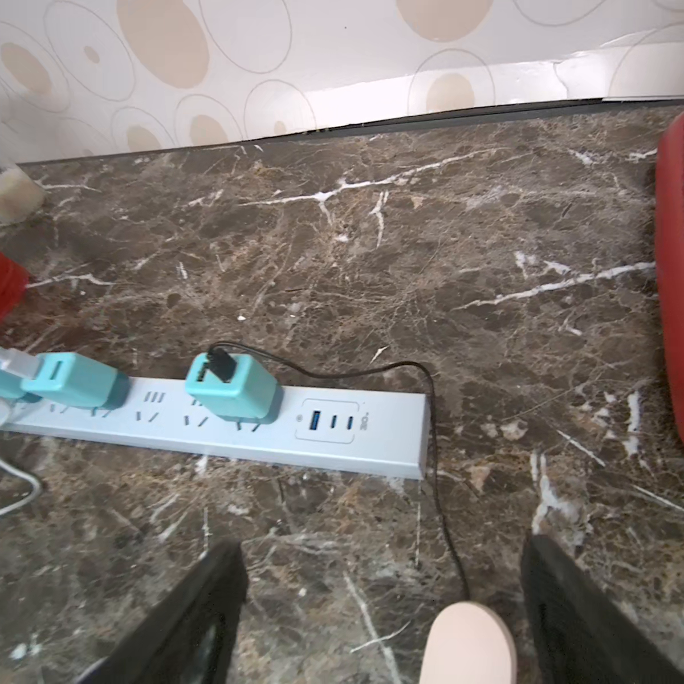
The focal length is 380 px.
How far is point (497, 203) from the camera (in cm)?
34.6
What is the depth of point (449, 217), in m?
0.351
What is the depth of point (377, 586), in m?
0.223
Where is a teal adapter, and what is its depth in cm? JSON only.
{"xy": [73, 381], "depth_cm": 25.8}
